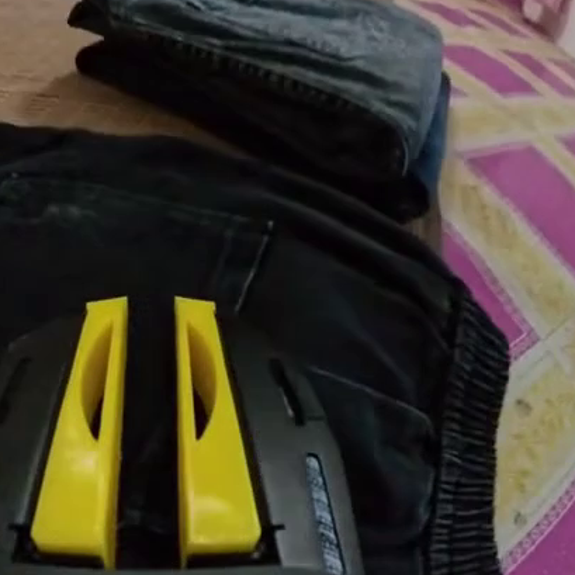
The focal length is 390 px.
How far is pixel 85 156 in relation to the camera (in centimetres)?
29.0

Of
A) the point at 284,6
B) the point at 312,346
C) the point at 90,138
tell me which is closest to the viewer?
the point at 312,346

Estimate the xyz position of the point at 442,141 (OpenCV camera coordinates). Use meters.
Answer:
(0.160, -0.141, 0.381)

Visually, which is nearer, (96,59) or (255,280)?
(255,280)

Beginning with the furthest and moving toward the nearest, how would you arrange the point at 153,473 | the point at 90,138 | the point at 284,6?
the point at 284,6
the point at 90,138
the point at 153,473

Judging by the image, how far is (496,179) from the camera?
45.2cm

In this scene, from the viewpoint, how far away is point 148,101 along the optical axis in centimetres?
38.8

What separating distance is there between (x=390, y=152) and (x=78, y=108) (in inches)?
12.48

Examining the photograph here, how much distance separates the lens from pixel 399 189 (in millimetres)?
316

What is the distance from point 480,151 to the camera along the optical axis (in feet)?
1.57

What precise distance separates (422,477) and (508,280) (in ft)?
0.75

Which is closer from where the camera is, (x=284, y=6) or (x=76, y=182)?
(x=76, y=182)

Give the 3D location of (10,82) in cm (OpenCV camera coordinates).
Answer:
(-32.8, -27.2, 37.8)

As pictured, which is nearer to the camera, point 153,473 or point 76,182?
point 153,473

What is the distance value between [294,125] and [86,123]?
211 mm

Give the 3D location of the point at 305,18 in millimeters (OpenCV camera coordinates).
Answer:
(42, -306, 412)

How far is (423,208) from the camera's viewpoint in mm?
327

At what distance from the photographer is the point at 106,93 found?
0.39 metres

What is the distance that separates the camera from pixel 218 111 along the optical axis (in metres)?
0.36

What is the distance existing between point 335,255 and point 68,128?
0.862ft

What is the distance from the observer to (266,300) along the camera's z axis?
23.8 cm

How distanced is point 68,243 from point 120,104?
0.22 meters

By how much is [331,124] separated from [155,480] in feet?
0.92
